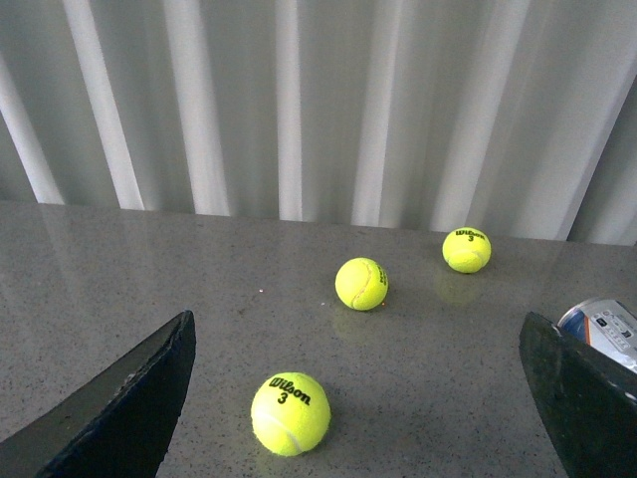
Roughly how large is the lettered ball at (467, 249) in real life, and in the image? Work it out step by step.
True size ≈ 6.7 cm
Endpoints: (445, 239), (488, 260)
Size in the image = √((488 − 445)² + (260 − 239)²) = 48 px
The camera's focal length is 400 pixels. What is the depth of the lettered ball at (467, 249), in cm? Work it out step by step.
Depth = focal length × true size / size in the image = 400 × 6.7 / 48 = 55.8 cm
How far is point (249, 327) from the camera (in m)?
0.477
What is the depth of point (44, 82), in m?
0.630
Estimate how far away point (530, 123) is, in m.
0.615
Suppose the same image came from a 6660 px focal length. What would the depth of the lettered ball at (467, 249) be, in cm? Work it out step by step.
Depth = focal length × true size / size in the image = 6660 × 6.7 / 48 = 929.6 cm
